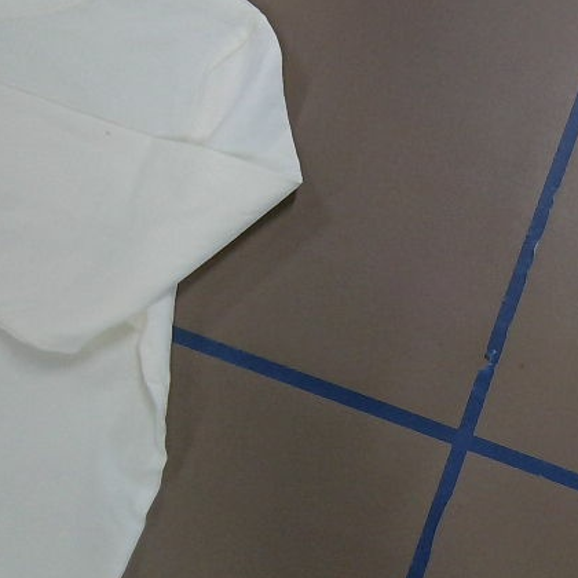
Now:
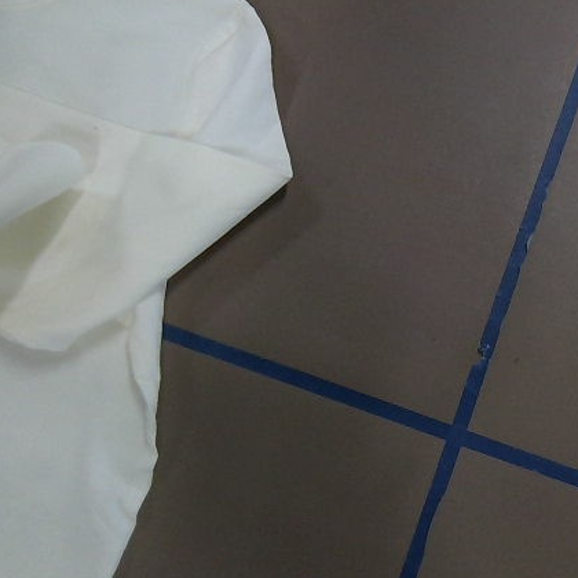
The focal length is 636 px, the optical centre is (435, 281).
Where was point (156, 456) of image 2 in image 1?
[165, 457]
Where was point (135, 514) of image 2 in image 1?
[144, 514]
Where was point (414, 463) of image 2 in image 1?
[421, 466]
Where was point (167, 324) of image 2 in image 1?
[177, 327]
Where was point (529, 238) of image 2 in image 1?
[535, 245]
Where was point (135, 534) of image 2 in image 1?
[144, 535]
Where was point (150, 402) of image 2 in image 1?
[160, 404]
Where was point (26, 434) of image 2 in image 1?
[38, 434]
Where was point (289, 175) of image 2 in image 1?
[299, 181]
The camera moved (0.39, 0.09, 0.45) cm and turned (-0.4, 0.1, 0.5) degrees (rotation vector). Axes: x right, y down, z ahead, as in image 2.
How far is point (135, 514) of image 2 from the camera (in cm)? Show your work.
Match in image 1: (144, 514)
Lens distortion: small
With the camera's turn undone = (144, 514) rotated by (0.4, -0.1, -0.5) degrees = (145, 512)
Parallax in x = 145 - 135 = 10 px
Pixels from centre = 145 - 435 = -290 px
Depth = (focal length * move right - pixels from centre * move ahead) / parallax = (636 * 0.39 - (-290) * 0.45) / 10 = (248.04 - (-130.5)) / 10 = 378.54 / 10 = 37.9 cm
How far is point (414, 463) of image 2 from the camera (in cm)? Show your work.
Match in image 1: (421, 466)
Lens distortion: small
With the camera's turn undone = (421, 466) rotated by (0.4, -0.1, -0.5) degrees = (422, 461)
Parallax in x = 422 - 414 = 8 px, too small to triangulate
Estimated depth ≈ 39.2 cm
